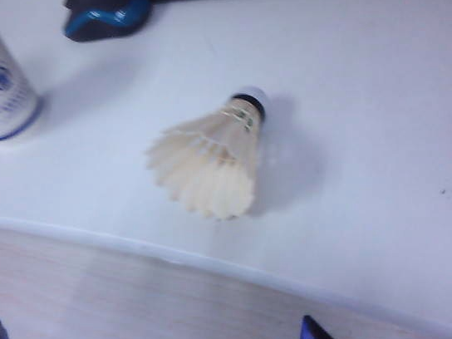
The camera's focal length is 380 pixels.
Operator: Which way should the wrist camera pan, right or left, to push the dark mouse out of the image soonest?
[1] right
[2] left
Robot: [1] right
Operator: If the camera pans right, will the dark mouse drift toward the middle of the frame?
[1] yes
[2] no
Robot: [2] no
